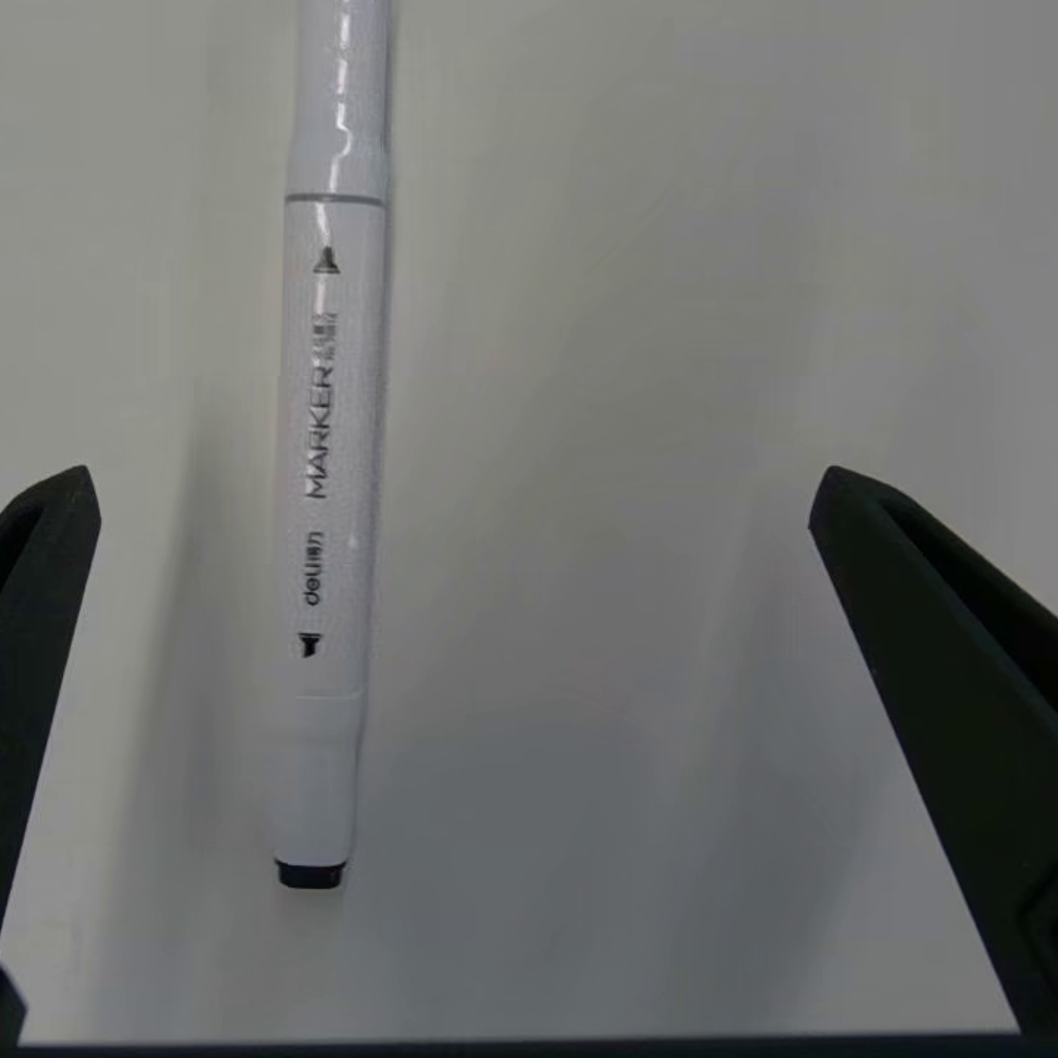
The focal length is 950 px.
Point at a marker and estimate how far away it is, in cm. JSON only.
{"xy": [326, 485], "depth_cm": 15.4}
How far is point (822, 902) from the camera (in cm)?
17.7
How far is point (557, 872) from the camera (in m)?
0.179
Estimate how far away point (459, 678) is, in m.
0.174
